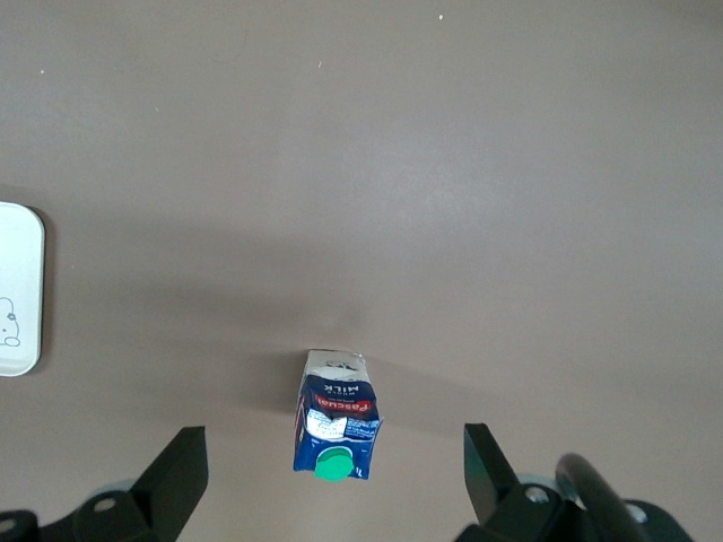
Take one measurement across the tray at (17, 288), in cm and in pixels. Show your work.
True size ~ 21.6 cm
Edges: (22, 206), (22, 374)
Size in pixels = 374 - 206 = 168 px
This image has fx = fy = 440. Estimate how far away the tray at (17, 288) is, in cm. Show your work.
Distance = focal length * true size / size in pixels = 440 * 21.6 / 168 = 56.6 cm
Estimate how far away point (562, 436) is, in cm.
61.7
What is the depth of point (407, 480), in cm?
61.7
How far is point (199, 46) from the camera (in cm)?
51.9
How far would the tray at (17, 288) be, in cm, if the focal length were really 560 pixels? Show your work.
Distance = focal length * true size / size in pixels = 560 * 21.6 / 168 = 72.0 cm
